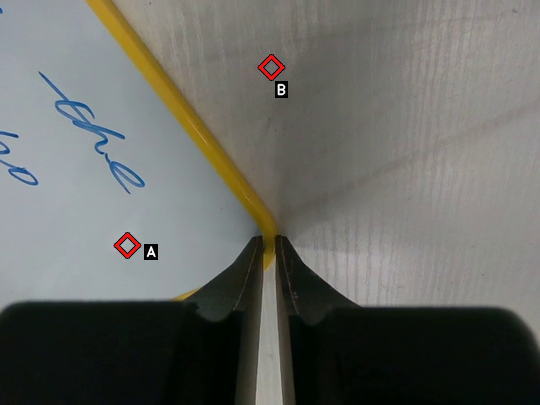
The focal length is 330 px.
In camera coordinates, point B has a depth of eleven centimetres.
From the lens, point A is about eighteen centimetres away.
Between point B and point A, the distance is twelve centimetres.
